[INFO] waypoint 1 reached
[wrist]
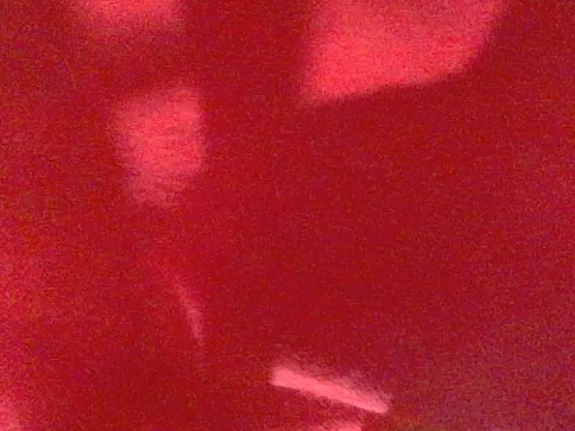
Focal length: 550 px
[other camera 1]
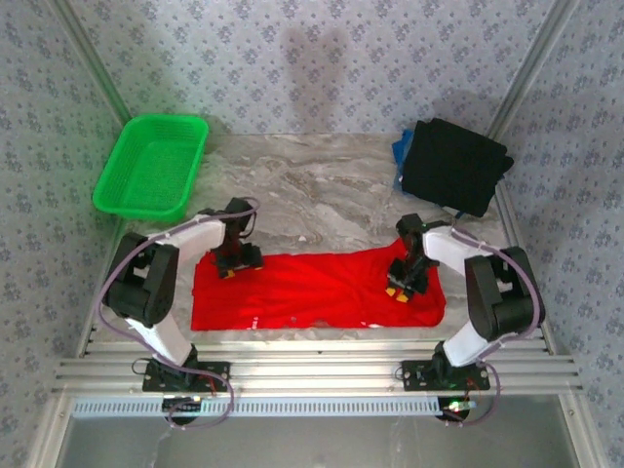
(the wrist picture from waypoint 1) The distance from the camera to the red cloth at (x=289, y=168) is 61 mm.
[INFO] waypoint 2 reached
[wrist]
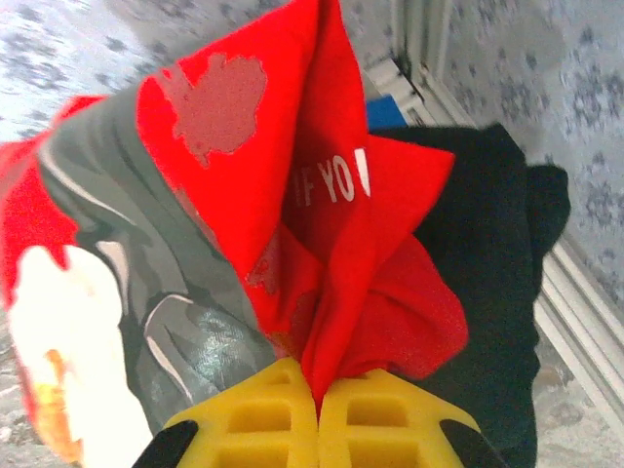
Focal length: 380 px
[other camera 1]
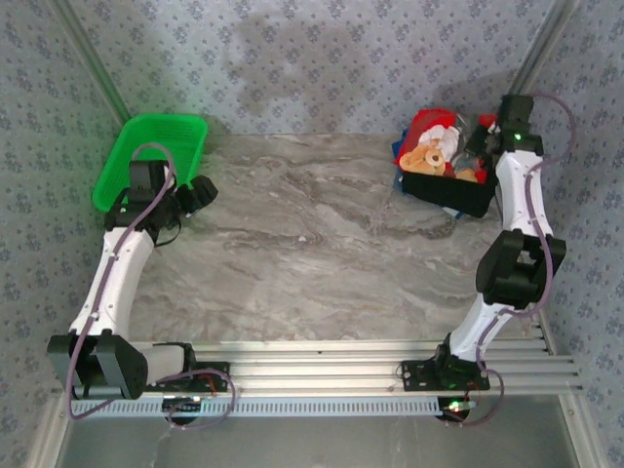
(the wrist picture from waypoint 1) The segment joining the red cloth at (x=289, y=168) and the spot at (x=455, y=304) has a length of 29 mm.
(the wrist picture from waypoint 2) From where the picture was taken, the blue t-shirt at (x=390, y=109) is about 317 mm away.
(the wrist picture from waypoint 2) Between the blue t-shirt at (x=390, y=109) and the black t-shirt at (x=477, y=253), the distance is 184 mm.
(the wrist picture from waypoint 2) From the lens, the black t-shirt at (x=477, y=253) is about 172 mm away.
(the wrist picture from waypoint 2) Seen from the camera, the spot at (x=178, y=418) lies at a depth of 65 mm.
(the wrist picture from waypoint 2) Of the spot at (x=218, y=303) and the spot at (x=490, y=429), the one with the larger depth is the spot at (x=490, y=429).
